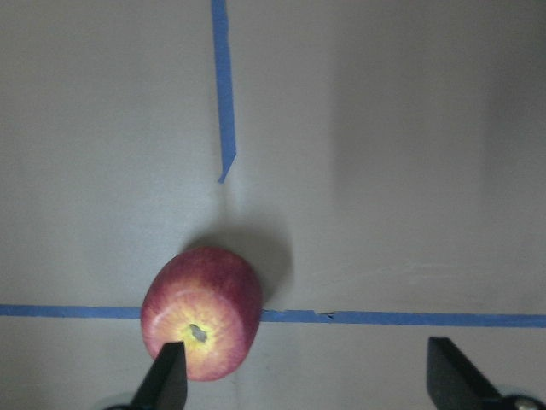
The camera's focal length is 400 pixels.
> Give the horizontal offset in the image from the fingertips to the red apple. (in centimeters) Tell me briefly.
Should be 5.3 cm to the left.
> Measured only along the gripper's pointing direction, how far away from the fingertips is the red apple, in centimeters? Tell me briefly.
6.6 cm ahead.
